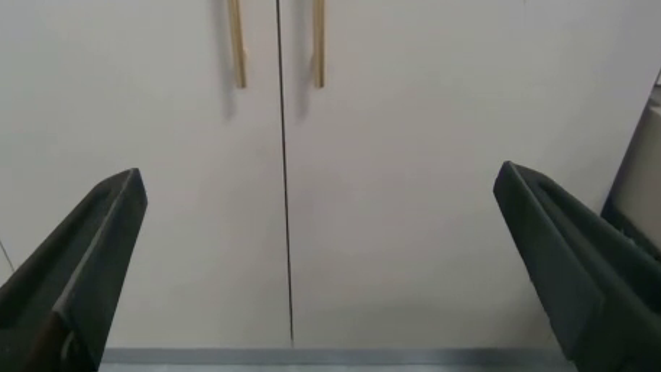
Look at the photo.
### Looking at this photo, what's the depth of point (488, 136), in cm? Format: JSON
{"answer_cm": 57.7}

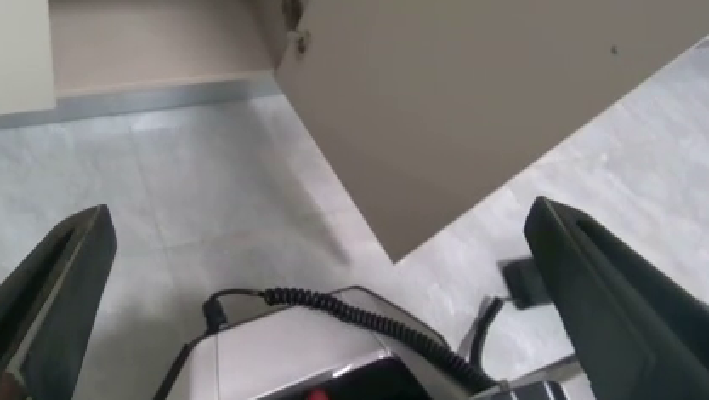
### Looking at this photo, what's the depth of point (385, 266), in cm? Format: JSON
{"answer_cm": 110.8}

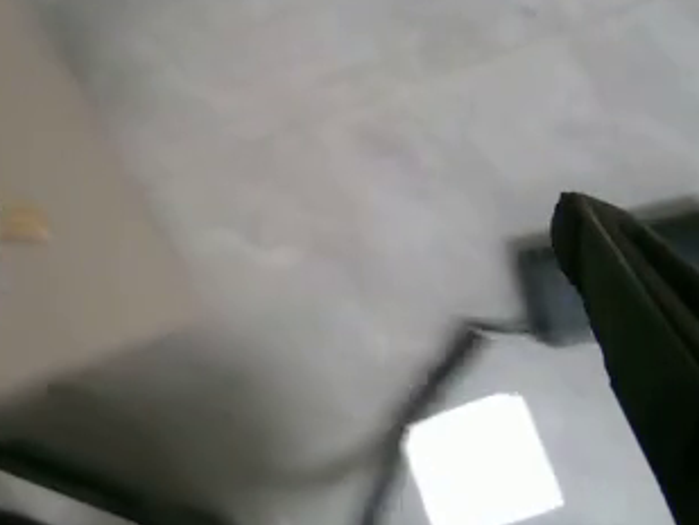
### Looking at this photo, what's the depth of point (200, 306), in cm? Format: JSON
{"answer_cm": 81.9}

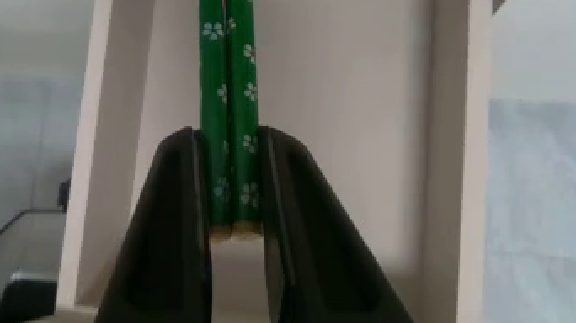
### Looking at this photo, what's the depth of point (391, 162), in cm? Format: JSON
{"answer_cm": 64.2}

